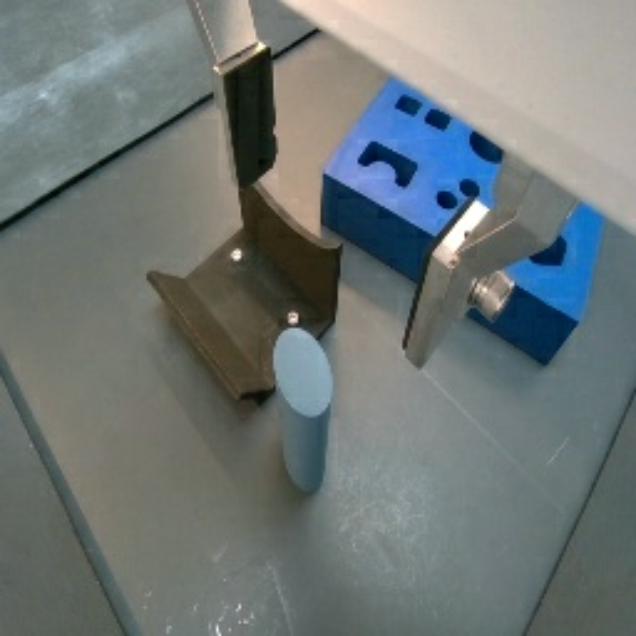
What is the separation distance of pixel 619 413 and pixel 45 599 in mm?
421

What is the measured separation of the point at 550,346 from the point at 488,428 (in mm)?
75

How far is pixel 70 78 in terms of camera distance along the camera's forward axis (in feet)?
1.353

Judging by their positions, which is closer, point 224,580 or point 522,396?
point 224,580

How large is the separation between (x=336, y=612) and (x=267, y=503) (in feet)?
0.232

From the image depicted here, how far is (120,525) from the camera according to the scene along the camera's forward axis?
0.885 ft

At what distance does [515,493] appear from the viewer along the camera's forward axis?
0.928 feet

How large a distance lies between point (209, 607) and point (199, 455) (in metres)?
0.078

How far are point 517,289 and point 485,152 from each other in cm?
15.4

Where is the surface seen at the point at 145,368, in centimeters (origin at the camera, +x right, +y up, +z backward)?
(-13.8, -3.2, -32.3)

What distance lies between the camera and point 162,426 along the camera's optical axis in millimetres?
302

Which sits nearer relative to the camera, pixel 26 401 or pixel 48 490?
pixel 48 490

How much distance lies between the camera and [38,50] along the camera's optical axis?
0.399m

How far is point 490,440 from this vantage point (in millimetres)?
300

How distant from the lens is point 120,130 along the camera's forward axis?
1.431 feet

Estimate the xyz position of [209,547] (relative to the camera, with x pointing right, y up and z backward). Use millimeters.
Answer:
(-69, -118, -265)

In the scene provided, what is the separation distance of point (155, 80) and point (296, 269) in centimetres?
27.2

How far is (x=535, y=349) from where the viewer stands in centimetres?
32.6

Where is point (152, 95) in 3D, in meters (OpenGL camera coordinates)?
(-0.185, 0.196, -0.452)

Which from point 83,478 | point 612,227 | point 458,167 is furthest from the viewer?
point 612,227

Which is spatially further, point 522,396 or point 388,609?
point 522,396

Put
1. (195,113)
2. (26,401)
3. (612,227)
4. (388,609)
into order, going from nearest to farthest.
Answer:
(388,609) → (26,401) → (612,227) → (195,113)

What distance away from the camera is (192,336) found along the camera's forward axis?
0.295 metres
